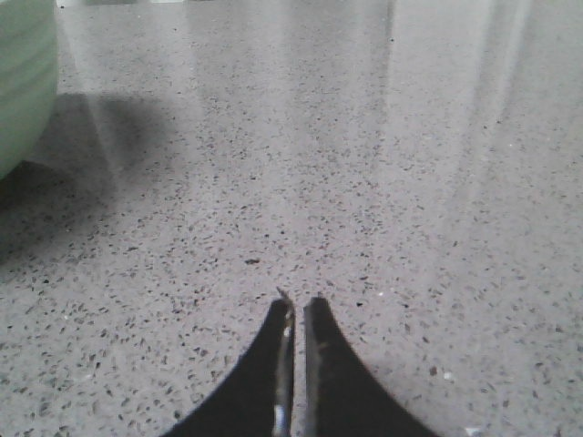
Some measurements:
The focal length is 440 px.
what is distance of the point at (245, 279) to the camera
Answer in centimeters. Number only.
18.5
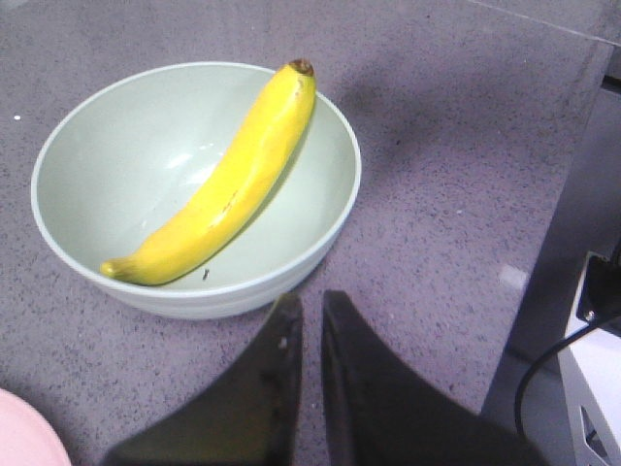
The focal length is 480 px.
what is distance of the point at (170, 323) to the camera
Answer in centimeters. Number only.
32.3
